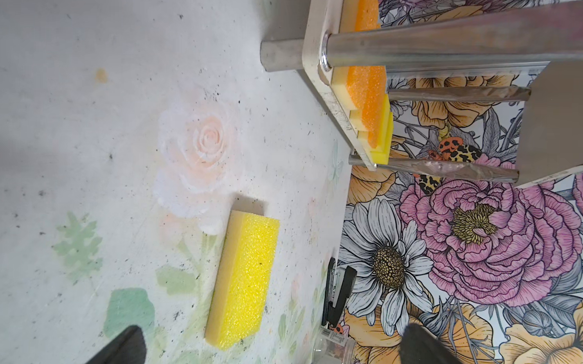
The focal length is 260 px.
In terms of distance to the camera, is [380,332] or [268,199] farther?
[380,332]

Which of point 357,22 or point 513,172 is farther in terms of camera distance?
point 513,172

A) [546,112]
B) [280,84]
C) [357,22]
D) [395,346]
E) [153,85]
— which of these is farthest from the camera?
[395,346]

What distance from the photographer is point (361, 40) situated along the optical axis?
0.220m

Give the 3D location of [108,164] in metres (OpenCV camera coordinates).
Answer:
(-0.100, -0.009, 0.138)

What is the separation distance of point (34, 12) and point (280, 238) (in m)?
0.301

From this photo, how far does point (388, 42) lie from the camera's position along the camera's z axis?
0.697 feet

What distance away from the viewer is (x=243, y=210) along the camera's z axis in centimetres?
26.7

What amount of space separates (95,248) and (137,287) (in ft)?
0.133

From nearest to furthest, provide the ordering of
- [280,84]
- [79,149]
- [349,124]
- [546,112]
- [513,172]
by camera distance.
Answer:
[79,149] → [280,84] → [349,124] → [546,112] → [513,172]

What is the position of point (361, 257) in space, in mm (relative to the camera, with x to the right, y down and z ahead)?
(202, 206, 772)

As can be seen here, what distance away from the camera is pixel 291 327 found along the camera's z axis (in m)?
0.441

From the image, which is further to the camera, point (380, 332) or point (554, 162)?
point (380, 332)

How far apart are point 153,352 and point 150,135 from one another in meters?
0.143

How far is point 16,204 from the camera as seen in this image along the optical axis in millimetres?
105

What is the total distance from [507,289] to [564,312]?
99 mm

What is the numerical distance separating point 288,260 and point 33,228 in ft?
1.039

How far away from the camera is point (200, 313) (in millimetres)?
222

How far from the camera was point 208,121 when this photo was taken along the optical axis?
20.6 cm

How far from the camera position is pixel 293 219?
1.289ft

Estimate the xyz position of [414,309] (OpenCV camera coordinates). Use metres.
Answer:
(0.324, 0.318, 0.708)

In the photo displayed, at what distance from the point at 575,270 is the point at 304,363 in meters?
0.612

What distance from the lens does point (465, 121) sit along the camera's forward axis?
71.2cm
